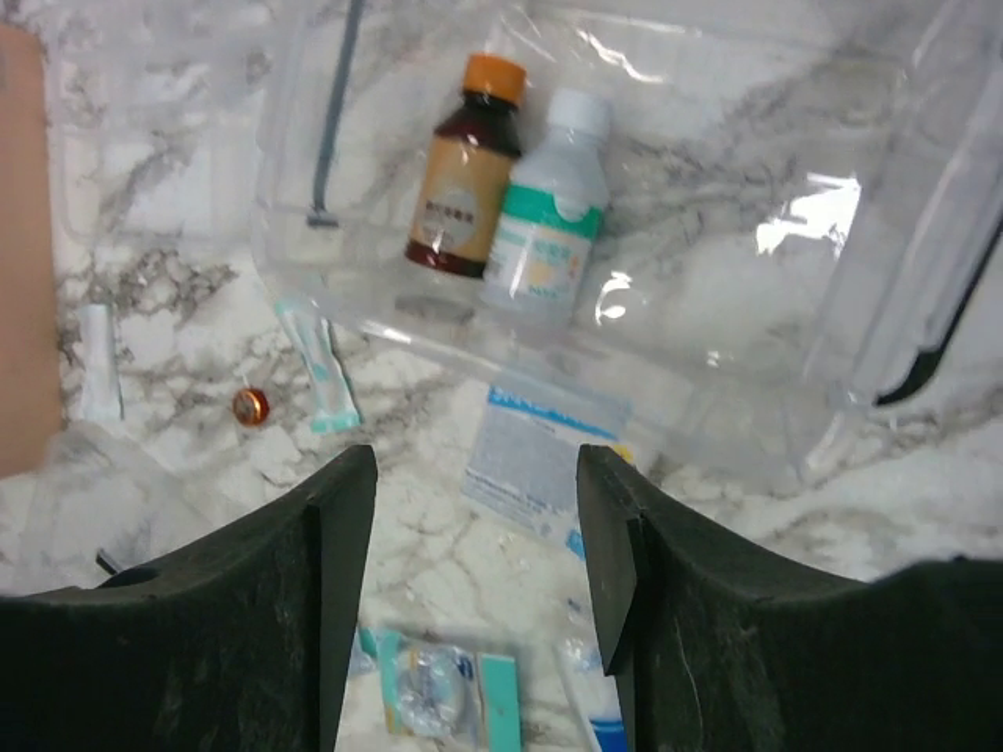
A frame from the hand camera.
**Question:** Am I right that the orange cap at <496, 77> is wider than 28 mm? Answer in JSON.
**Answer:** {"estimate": false}

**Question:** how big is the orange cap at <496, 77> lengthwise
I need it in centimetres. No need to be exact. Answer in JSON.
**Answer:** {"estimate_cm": 3}

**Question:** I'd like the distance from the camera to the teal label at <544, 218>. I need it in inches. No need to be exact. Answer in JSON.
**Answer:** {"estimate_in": 10}

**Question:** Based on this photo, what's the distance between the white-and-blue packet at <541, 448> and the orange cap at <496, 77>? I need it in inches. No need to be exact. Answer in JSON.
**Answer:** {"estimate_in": 7}

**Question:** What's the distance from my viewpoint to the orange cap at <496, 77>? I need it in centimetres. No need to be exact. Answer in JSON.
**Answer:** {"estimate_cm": 28}

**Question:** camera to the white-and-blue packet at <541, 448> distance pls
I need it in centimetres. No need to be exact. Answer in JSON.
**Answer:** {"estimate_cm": 31}

